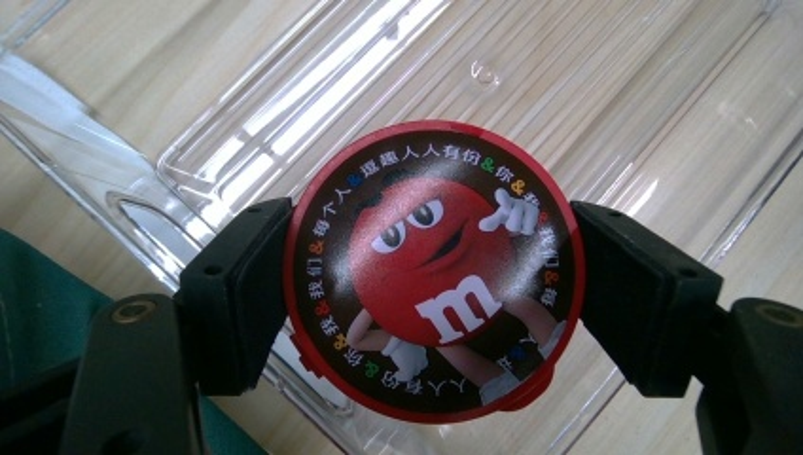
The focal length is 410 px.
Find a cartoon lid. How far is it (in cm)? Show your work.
Pixel: (436, 279)
Opposite edges: (434, 122), (434, 421)
Span in pixels = 421 - 122 = 299 px
Actual span ~ 5.6 cm
Distance = focal length * actual span / span in pixels = 410 * 5.6 / 299 = 7.7 cm
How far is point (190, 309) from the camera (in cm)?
6.8
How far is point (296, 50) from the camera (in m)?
0.181
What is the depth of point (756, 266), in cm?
18.0
